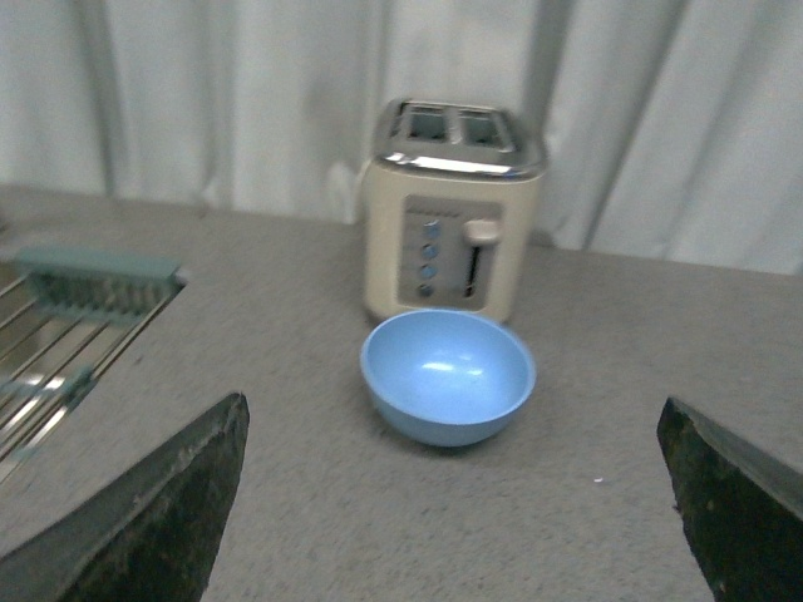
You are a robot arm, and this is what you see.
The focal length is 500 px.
1. how much do we shift the wrist sideways to center the fingers on the toaster at x=453, y=172
(in cm)
right: 3.4
2. How far off are the gripper fingertips from the blue bowl at x=449, y=375 in cm?
35.9
3. How far away along the pointing direction is the toaster at x=453, y=172 from the gripper fingertips in cm?
33.3
